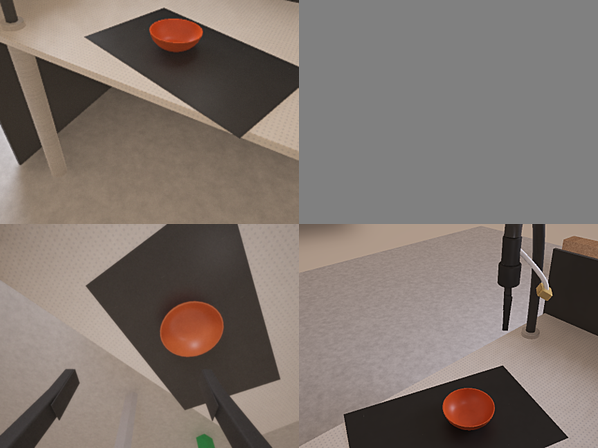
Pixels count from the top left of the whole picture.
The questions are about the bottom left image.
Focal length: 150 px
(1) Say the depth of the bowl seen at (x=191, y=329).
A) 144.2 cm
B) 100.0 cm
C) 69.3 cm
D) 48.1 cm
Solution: D
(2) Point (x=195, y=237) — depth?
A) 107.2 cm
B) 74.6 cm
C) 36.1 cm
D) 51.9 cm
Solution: C
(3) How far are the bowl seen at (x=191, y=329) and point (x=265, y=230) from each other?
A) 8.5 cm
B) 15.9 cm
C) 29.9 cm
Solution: C
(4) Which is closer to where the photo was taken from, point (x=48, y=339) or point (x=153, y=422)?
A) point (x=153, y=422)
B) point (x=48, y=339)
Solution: B
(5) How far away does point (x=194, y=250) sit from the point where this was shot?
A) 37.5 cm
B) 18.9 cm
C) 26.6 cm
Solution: A
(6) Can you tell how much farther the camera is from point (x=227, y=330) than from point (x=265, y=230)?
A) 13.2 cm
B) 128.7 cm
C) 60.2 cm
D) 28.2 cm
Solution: A
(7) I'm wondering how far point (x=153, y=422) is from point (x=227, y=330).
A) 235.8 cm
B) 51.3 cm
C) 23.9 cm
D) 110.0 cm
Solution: A
